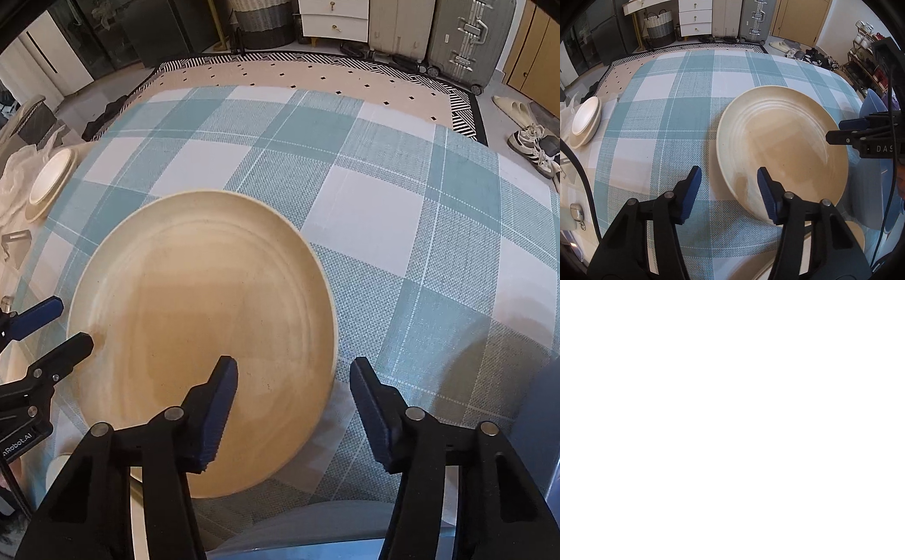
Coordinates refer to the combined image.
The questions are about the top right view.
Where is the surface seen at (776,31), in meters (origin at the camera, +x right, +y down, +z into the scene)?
(0.934, -2.028, 1.894)

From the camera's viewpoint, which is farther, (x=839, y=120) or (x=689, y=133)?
(x=839, y=120)

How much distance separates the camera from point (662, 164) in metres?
0.179

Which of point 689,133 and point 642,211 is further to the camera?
point 689,133

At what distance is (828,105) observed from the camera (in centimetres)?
27.9

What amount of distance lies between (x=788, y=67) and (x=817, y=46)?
3.010m

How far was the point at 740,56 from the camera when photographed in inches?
13.36

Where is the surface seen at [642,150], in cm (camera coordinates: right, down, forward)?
(-14.2, 2.6, 18.5)

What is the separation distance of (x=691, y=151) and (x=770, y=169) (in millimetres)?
120

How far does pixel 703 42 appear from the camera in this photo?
5.057ft

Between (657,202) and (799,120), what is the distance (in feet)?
0.816

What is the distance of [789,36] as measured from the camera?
1.946 m

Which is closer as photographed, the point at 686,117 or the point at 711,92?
the point at 686,117

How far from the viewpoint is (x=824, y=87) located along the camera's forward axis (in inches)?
12.53

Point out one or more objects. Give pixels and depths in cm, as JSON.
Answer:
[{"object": "counter", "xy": [681, 112], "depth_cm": 22.6}, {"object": "large cream plate", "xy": [782, 155], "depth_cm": 19.7}]

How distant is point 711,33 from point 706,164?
1.961m

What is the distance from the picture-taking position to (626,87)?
0.255m

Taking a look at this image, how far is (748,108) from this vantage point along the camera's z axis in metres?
0.218
